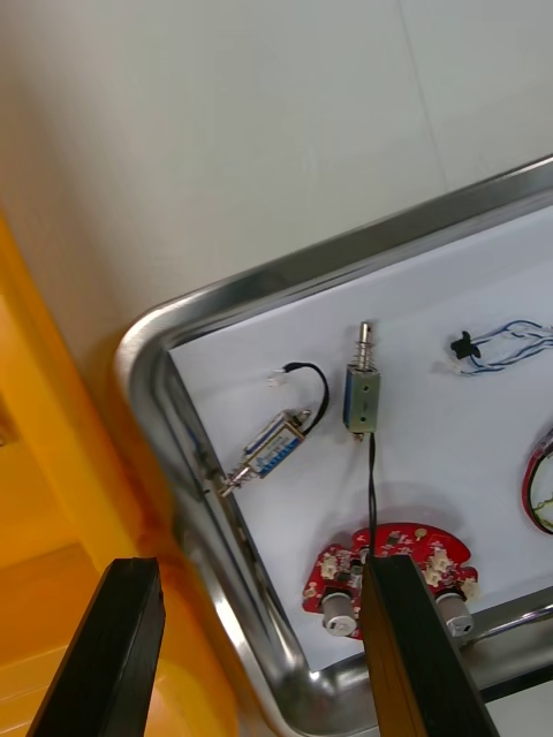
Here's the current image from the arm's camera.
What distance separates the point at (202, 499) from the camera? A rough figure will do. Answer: 0.22 m
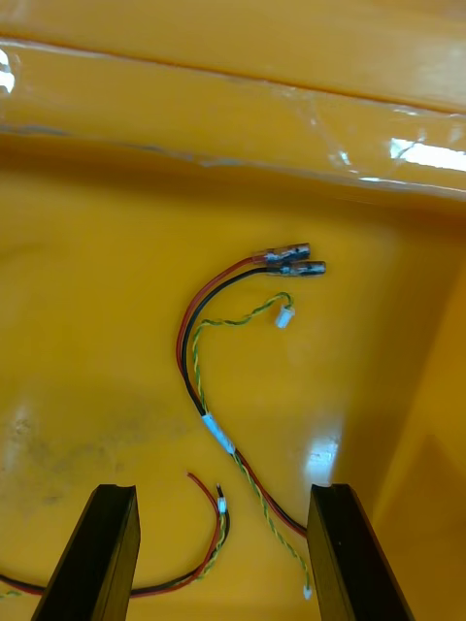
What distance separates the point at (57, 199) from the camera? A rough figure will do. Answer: 0.14 m
